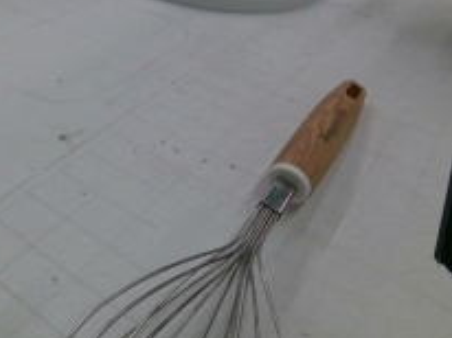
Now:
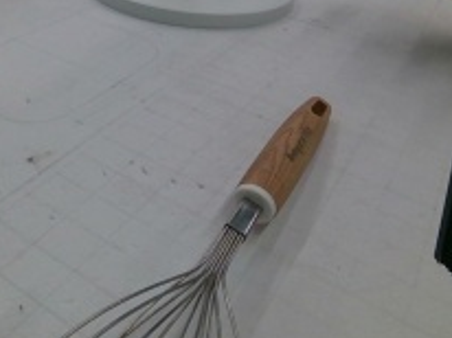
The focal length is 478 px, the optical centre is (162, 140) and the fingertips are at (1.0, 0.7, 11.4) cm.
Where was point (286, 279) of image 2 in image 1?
[320, 259]
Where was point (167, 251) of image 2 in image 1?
[200, 228]
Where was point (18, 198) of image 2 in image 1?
[50, 175]
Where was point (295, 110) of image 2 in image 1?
[329, 93]
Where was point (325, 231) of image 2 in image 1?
[360, 214]
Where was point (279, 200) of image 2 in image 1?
[314, 181]
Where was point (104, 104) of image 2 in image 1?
[134, 85]
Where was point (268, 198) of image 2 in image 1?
[302, 177]
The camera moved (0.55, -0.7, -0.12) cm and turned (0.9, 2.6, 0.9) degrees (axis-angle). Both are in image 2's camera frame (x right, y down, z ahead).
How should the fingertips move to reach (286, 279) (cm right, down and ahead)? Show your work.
In image 1: (320, 259)
Lens distortion: small
Without the rotation = (320, 259) rotated by (-0.9, -2.6, -0.9) degrees = (299, 263)
Disparity in y = 263 - 279 = -16 px
Pixels from centre = 263 - 140 = 123 px
Depth = (focal length * move down - pixels from centre * move ahead) / disparity = (478 * (-0.7) - 123 * (-0.12)) / (-16) = (-334.6 - (-14.76)) / (-16) = -319.84 / (-16) = 20.0 cm
Right of the camera = (x - centre x) * depth / focal length = (286 - 162) * 20.0 / 478 = 5.2 cm
Down from the camera = (y - centre y) * depth / focal length = (279 - 140) * 20.0 / 478 = 5.8 cm
From the fingertips = (right, down, depth) - fingertips = (5.2, 5.8, 20.0) - (1.0, 0.7, 11.4) = (4.2, 5.1, 8.6) cm
Between the fingers? no
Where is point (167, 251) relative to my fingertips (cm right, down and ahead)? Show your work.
In image 1: (200, 228)
Lens distortion: small
Without the rotation = (200, 228) rotated by (-0.9, -2.6, -0.9) degrees = (180, 235)
Disparity in y = 235 - 251 = -16 px
Pixels from centre = 235 - 140 = 95 px
Depth = (focal length * move down - pixels from centre * move ahead) / disparity = (478 * (-0.7) - 95 * (-0.12)) / (-16) = (-334.6 - (-11.4)) / (-16) = -323.2 / (-16) = 20.2 cm
Right of the camera = (x - centre x) * depth / focal length = (167 - 162) * 20.2 / 478 = 0.2 cm
Down from the camera = (y - centre y) * depth / focal length = (251 - 140) * 20.2 / 478 = 4.7 cm
From the fingertips = (right, down, depth) - fingertips = (0.2, 4.7, 20.2) - (1.0, 0.7, 11.4) = (-0.8, 4.0, 8.8) cm
Between the fingers? no
